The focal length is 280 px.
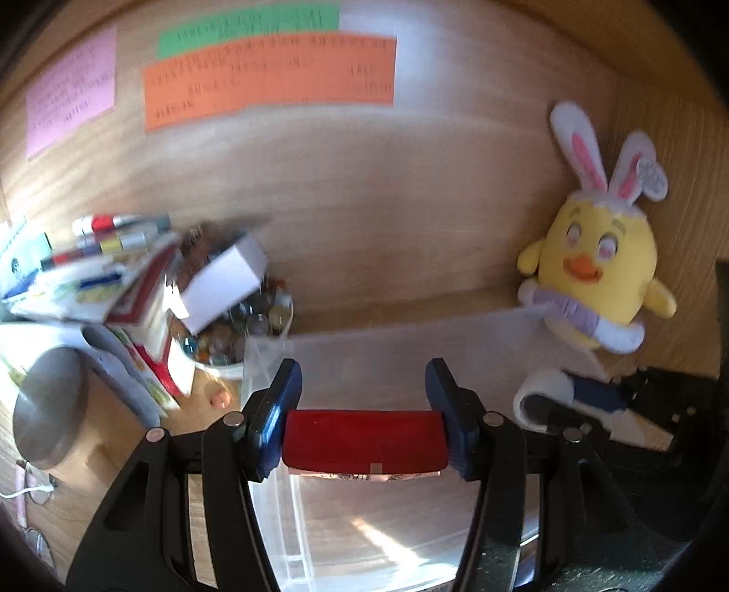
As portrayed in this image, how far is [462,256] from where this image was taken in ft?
1.004

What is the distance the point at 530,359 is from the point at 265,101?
0.330 meters

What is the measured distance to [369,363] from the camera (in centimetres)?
20.1

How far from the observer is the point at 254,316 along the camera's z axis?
209mm

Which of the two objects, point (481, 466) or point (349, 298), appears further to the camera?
point (349, 298)

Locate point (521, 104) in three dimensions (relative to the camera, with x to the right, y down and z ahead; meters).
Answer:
(0.155, -0.188, 0.198)

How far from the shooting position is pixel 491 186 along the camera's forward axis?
10.05 inches

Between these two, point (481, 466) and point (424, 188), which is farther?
point (424, 188)

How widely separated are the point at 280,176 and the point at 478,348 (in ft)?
0.718

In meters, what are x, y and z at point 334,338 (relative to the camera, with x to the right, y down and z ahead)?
(-0.020, 0.028, 0.177)

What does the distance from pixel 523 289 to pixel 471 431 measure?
0.275 metres

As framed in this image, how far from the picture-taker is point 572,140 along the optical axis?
0.203m

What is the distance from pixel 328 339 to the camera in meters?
0.177

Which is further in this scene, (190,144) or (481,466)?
(190,144)

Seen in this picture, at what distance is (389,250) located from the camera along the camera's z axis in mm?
279

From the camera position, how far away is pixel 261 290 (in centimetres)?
22.6

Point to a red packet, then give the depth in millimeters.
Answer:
(363, 441), 80 millimeters

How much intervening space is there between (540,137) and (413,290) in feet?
0.766
